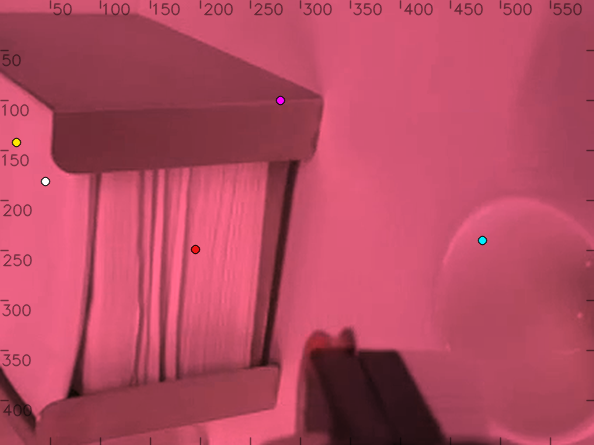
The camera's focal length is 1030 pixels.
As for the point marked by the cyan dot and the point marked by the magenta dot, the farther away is the point marked by the magenta dot.
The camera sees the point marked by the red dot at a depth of 39.9 cm.
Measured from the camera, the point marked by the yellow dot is 39.7 cm away.
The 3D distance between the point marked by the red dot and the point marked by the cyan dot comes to 15.7 cm.
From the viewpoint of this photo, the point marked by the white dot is 37.6 cm away.
